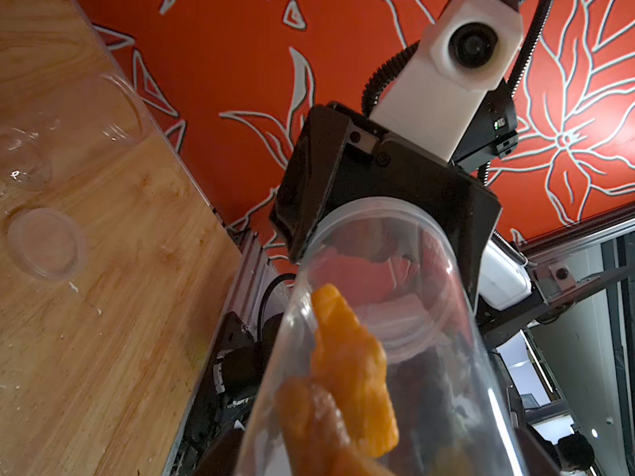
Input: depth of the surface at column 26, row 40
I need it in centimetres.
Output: Around 46.6 cm
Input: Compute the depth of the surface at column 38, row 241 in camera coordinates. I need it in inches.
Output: Around 15.8 in
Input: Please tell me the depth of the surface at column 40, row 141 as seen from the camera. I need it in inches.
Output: Around 17.3 in
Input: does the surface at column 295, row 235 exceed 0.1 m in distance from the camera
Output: Yes
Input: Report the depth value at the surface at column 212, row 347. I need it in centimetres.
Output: Around 58.1 cm
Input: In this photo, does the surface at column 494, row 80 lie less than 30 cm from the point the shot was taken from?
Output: Yes
